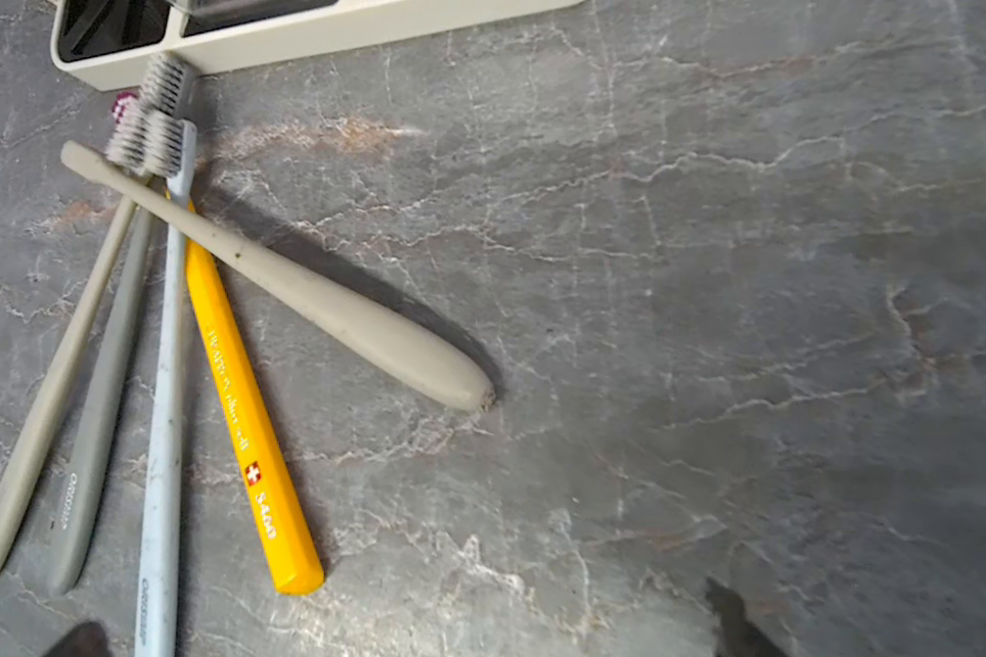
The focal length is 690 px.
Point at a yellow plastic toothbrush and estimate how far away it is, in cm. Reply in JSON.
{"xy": [261, 461], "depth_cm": 20.6}
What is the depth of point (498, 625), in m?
0.17
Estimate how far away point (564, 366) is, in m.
0.18
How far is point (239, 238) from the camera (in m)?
0.22
